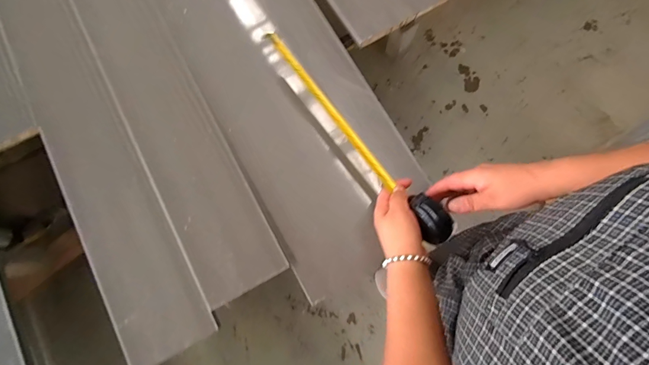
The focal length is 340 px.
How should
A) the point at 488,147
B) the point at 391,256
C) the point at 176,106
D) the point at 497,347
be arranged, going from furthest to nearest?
the point at 488,147 → the point at 176,106 → the point at 391,256 → the point at 497,347

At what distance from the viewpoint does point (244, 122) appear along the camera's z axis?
0.595 m

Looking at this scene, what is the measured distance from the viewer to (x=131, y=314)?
0.508 meters

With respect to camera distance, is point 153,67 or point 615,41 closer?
point 153,67

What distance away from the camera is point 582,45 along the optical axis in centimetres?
149.5

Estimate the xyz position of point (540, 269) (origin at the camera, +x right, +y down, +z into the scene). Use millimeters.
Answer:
(163, 65, 256)

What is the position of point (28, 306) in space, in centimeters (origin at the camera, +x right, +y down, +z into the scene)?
(-102.3, 42.7, 117.5)

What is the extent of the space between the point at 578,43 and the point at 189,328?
1.854 m

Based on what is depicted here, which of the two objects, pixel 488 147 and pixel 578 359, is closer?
pixel 578 359

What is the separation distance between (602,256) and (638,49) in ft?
5.992

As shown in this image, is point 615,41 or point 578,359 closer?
point 578,359

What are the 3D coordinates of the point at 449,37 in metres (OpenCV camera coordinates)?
(0.572, -0.661, 1.552)

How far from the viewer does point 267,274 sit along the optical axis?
537 millimetres

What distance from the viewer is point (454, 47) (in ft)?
5.068

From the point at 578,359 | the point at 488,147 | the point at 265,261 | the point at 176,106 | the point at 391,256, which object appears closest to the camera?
the point at 578,359

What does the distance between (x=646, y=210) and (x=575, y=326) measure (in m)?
0.096

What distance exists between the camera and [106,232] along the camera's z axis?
1.743 ft

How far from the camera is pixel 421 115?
145.8 cm

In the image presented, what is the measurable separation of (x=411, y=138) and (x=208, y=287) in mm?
1119

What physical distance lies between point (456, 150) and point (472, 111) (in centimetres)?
20.0

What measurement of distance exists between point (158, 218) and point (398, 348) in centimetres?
41.1

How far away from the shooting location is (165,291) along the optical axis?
1.706 feet

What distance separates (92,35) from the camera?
0.634 m
